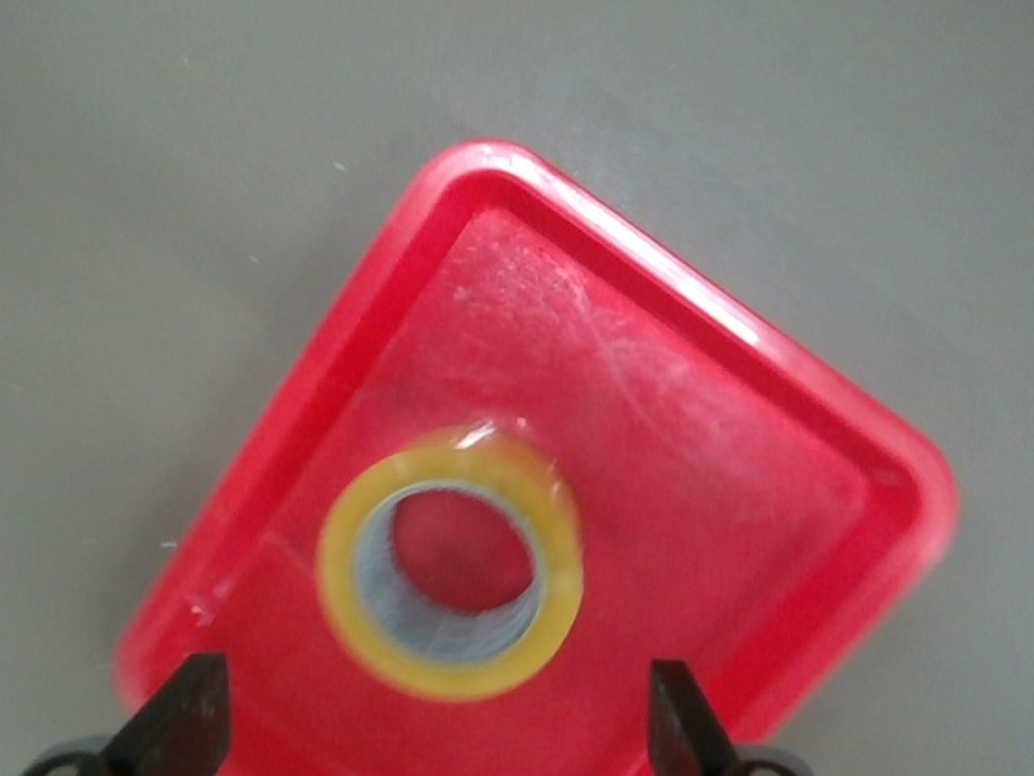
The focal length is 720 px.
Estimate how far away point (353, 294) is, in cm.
30.0
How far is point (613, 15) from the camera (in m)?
0.30
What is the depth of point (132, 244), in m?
0.34
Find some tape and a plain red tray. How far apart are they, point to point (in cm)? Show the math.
Tape: pixel (432, 651), depth: about 30.8 cm
Plain red tray: pixel (765, 509), depth: about 31.8 cm
Gap in the image plane: about 15.9 cm
Depth gap = 31.8 - 30.8 = 1.0 cm
Distance = sqrt(gap in the image plane^2 + depth gap^2) = sqrt(15.9^2 + 1.0^2) = 15.9 cm
